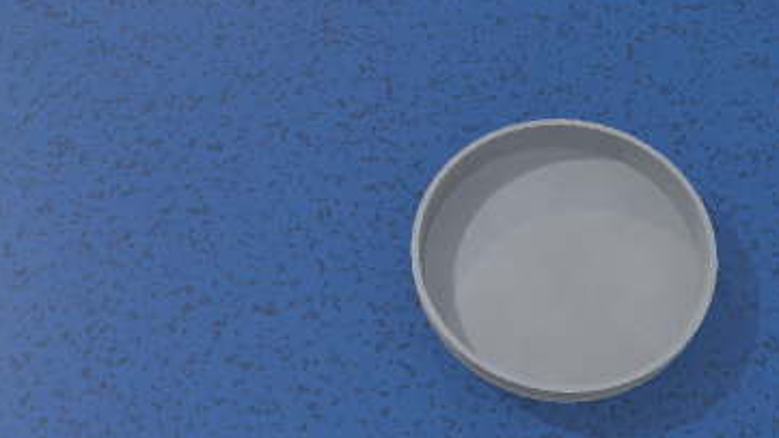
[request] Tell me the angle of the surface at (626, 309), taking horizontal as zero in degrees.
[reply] 0
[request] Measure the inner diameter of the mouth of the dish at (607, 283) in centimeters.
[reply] 5.9
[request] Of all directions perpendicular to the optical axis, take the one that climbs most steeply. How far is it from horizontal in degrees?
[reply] 28
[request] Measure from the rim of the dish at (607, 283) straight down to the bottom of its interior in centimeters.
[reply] 0.8
